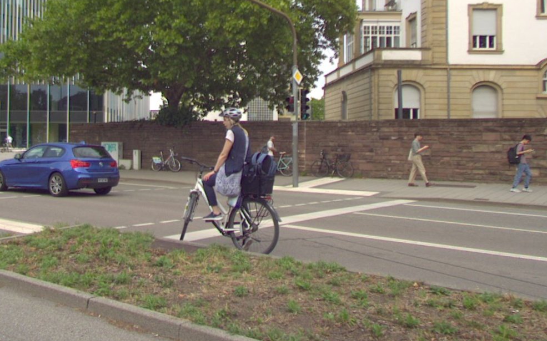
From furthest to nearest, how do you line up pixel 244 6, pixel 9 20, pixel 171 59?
pixel 9 20 > pixel 171 59 > pixel 244 6

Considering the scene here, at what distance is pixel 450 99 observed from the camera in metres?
35.6

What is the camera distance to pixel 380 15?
3987 cm

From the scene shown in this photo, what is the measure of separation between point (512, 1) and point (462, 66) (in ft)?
16.5

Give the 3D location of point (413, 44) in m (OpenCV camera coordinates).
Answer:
(9.21, -8.25, 38.45)

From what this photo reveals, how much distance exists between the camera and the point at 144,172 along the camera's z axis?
14028 mm

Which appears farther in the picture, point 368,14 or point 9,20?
point 9,20

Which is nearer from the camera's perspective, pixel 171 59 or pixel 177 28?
pixel 177 28

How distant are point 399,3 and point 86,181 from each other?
107 feet

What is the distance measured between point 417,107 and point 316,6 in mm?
13481

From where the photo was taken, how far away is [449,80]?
1395 inches

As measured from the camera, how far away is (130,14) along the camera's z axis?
799 inches

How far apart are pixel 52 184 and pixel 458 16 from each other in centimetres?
2918

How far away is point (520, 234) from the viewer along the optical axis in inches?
396

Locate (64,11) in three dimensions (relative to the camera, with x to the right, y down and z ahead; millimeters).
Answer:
(-9713, -7171, 24231)

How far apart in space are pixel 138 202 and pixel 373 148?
1178 centimetres

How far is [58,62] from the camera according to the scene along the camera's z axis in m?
21.6

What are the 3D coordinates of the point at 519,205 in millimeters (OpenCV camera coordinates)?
(6108, 806, 15368)

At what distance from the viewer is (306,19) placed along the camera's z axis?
82.0 feet

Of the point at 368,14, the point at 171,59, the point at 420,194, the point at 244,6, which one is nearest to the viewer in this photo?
the point at 420,194

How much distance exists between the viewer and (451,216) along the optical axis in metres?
12.5

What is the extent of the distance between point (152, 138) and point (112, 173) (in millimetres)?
13807

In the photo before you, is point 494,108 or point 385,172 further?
point 494,108
